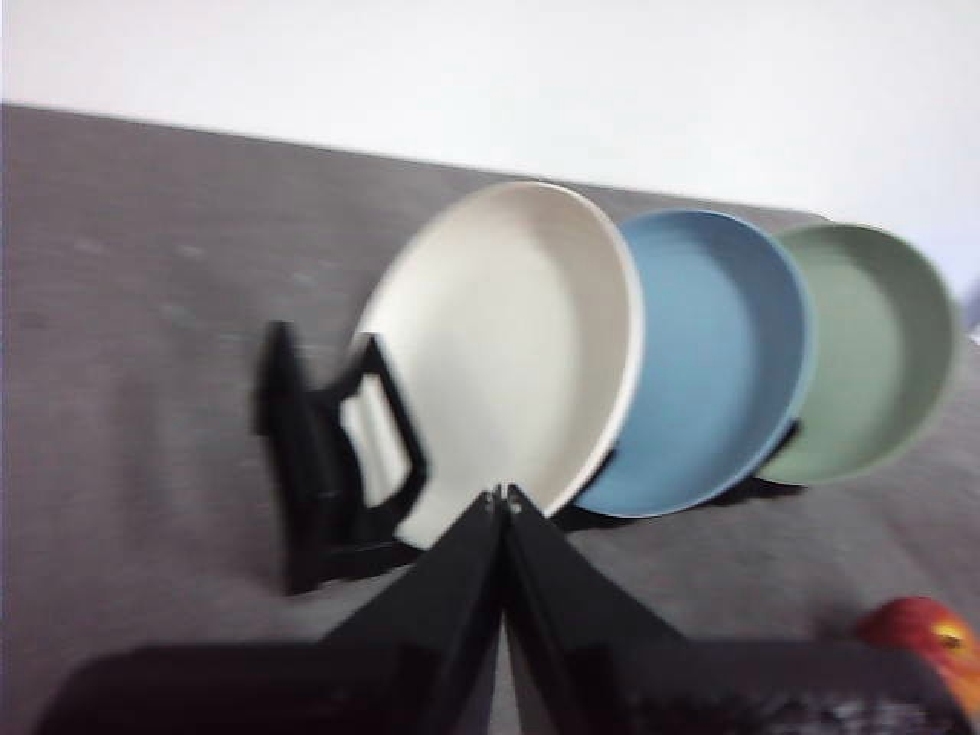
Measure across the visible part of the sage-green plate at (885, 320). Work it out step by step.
Actual size ≈ 17.6 cm
Edges: (853, 473), (872, 229)
Apparent size = √((872 - 853)² + (473 - 229)²) = 245 px
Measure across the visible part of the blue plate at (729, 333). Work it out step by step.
Actual size ≈ 18.2 cm
Edges: (681, 509), (729, 216)
Apparent size = √((729 - 681)² + (509 - 216)²) = 297 px
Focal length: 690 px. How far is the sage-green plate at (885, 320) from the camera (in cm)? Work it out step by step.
Distance from the camera = focal length · actual size / apparent size = 690 · 17.6 / 245 = 49.6 cm
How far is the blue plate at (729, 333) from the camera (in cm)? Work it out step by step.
Distance from the camera = focal length · actual size / apparent size = 690 · 18.2 / 297 = 42.3 cm
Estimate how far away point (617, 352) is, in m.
0.329
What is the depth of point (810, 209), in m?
1.044
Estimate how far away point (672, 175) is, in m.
0.912
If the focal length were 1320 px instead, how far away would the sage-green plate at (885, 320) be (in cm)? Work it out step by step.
Distance from the camera = focal length · actual size / apparent size = 1320 · 17.6 / 245 = 94.8 cm
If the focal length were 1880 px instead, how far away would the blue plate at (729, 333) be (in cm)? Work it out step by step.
Distance from the camera = focal length · actual size / apparent size = 1880 · 18.2 / 297 = 115.2 cm
